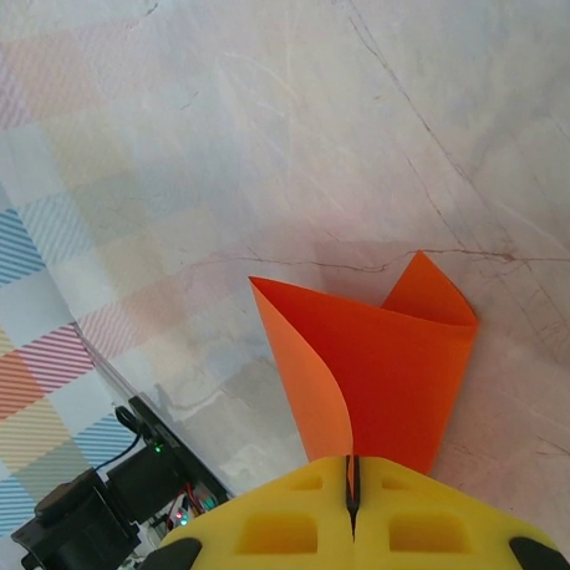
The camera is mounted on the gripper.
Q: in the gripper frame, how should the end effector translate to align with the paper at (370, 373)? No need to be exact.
Adjust 0 cm right and 1 cm up.

